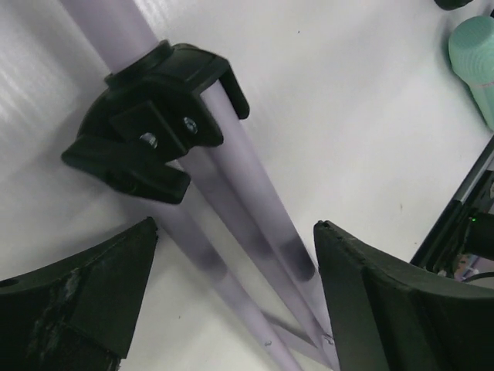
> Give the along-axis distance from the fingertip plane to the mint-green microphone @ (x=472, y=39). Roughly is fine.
roughly 19 centimeters
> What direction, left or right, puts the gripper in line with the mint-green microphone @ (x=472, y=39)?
right
